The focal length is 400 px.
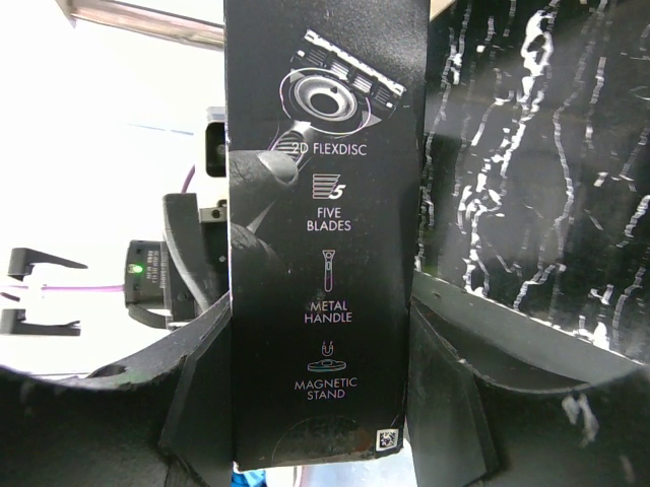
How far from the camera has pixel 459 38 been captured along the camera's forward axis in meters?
0.35

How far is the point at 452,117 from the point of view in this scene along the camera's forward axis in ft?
1.16

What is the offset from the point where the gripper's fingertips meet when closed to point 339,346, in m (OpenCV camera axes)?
(0.005, 0.008, -0.037)

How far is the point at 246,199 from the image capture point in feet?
0.34

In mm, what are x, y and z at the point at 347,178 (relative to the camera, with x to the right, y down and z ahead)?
(5, -19, 107)

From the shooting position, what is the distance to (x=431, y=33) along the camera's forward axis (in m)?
0.40

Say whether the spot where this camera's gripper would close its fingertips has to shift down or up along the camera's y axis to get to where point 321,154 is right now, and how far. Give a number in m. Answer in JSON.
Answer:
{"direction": "up", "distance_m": 0.044}

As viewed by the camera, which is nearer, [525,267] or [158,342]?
[158,342]

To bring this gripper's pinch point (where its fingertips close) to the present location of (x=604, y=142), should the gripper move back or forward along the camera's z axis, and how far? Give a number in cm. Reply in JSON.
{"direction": "forward", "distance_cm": 6.8}

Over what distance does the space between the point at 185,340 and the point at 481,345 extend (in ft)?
0.22

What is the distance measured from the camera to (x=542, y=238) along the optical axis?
25.3 centimetres

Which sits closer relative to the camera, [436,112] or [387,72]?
[387,72]

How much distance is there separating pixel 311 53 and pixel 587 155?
0.20m

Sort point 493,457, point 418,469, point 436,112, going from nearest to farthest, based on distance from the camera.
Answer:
point 493,457 < point 418,469 < point 436,112

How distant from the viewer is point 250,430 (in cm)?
11.1

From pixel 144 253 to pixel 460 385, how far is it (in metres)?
0.28

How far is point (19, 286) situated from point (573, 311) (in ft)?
1.68

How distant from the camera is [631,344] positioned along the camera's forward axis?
19.8 centimetres

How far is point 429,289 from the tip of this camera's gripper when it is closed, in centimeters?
25.9

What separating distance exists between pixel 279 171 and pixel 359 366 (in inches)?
2.31

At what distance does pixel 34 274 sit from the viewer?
0.43m

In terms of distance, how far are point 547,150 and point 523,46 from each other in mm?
83

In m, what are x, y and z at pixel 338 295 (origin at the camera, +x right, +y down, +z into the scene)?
(0.003, 0.013, 0.110)

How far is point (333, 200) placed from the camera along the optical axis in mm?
107

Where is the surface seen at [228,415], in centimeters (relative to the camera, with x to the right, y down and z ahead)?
(-2.7, 4.4, 10.4)

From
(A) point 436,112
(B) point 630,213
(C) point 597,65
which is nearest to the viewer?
(B) point 630,213
